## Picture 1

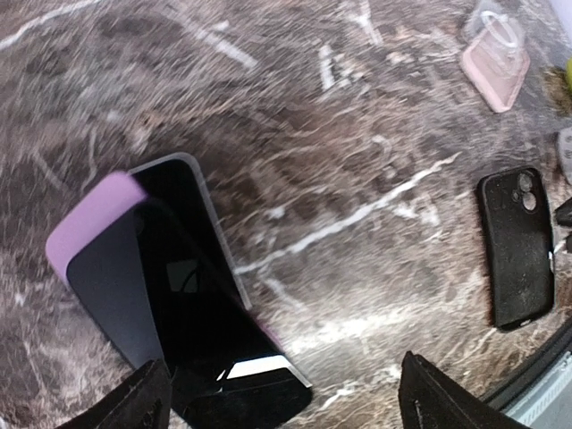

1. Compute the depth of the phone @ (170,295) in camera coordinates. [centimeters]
14.5
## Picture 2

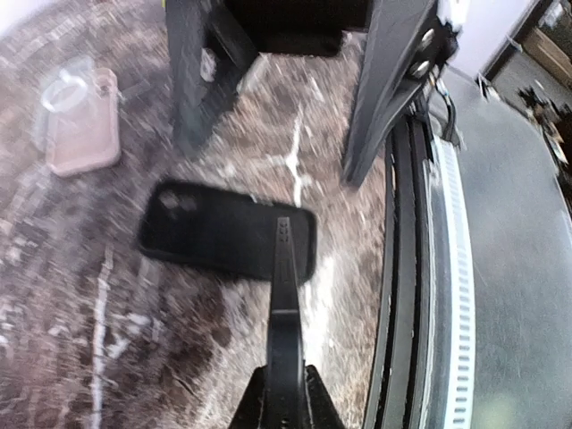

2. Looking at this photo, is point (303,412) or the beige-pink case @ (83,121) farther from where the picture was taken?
beige-pink case @ (83,121)
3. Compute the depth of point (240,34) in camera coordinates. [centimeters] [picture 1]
19.2
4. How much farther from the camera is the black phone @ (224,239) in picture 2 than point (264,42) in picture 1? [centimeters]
6.1
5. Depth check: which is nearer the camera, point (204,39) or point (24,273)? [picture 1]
point (24,273)
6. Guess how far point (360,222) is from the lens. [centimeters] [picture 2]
30.3
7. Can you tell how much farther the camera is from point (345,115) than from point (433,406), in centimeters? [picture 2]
16.5
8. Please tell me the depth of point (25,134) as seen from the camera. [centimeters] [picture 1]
15.0
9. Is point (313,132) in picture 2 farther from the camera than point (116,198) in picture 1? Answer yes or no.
yes
